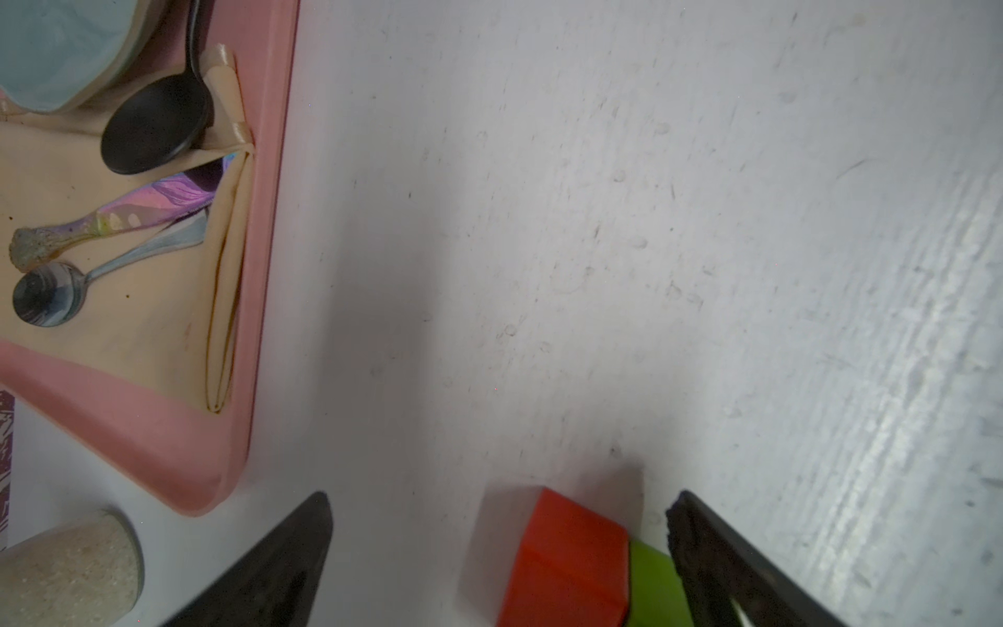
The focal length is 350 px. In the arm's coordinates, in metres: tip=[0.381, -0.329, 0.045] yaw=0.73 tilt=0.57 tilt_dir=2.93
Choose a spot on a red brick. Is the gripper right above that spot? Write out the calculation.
Red brick: pixel (564, 559)
Going straight down, the gripper lands at: (531, 457)
Gap right in the picture ≈ 0.016 m
Gap up in the picture ≈ -0.013 m
Picture right, in the arm's axes = (cos(yaw), sin(yaw)) = (cos(0.73), sin(0.73)) = (0.745, 0.667)
Picture up, in the arm's axes = (-sin(yaw), cos(yaw)) = (-0.667, 0.745)
Move = gap right × picture right + gap up × picture up = 0.016 × (0.745, 0.667) + (-0.013) × (-0.667, 0.745) = (0.021, 0.001) m
New position = tip + move = (0.381, -0.329) + (0.021, 0.001) = (0.402, -0.328) m
Distance to move = √(0.021² + 0.001²) = 0.021 m
Lined up (within 0.02 m)? 0.021 ≥ 0.02, so no
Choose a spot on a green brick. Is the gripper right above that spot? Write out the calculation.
Green brick: pixel (651, 585)
Going straight down, the gripper lands at: (531, 457)
Gap right in the picture ≈ 0.038 m
Gap up in the picture ≈ -0.018 m
Picture right, in the arm's axes = (cos(yaw), sin(yaw)) = (cos(0.73), sin(0.73)) = (0.745, 0.667)
Picture up, in the arm's axes = (-sin(yaw), cos(yaw)) = (-0.667, 0.745)
Move = gap right × picture right + gap up × picture up = 0.038 × (0.745, 0.667) + (-0.018) × (-0.667, 0.745) = (0.040, 0.012) m
New position = tip + move = (0.381, -0.329) + (0.040, 0.012) = (0.421, -0.317) m
Distance to move = √(0.040² + 0.012²) = 0.042 m
Lined up (within 0.02 m)? 0.042 ≥ 0.02, so no
